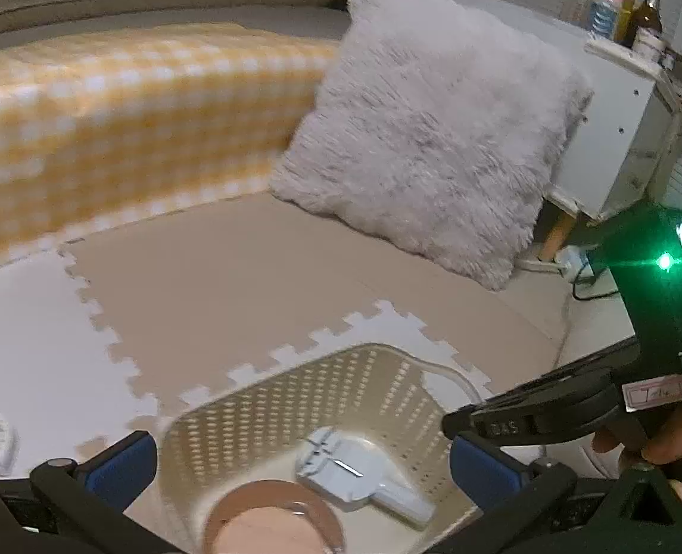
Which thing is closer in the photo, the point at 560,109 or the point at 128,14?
the point at 560,109

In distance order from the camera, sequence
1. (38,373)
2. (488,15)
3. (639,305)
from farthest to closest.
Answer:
(488,15) → (38,373) → (639,305)

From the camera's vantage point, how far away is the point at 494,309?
54.1cm

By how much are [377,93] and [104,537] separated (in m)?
0.560

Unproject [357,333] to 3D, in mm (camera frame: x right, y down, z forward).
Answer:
(17, 58, 450)

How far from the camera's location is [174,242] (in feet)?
1.686

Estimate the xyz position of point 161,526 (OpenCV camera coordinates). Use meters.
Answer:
(-0.121, 0.168, 0.250)

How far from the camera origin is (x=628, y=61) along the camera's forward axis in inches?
18.50

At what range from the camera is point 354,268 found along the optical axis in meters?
0.541

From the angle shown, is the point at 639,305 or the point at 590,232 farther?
the point at 590,232

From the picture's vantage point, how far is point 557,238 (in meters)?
0.678

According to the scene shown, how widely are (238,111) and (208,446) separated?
1.399 ft

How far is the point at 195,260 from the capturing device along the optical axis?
1.616 ft

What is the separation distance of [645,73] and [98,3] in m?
1.469

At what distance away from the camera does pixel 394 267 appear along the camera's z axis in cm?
56.3

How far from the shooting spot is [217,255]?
1.662ft

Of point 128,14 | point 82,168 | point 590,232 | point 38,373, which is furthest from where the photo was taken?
point 128,14

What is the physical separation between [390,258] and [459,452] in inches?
18.15

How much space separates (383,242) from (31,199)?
448 millimetres

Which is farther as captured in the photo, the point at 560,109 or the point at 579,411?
the point at 560,109

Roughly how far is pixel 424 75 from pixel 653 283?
45.5cm

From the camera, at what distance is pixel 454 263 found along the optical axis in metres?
0.574

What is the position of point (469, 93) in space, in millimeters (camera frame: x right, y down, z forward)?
(160, -228, 501)
